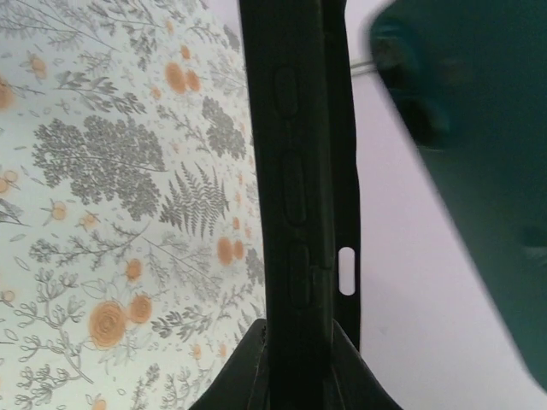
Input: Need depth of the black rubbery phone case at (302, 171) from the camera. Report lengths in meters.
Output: 0.058 m
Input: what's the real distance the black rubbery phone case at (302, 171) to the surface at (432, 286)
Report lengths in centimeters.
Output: 77.2 cm
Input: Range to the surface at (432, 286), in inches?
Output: 29.1 in
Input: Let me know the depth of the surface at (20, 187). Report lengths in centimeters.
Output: 27.6 cm
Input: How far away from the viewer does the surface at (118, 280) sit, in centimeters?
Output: 34.6 cm
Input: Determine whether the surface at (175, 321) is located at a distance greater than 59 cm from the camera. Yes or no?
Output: no
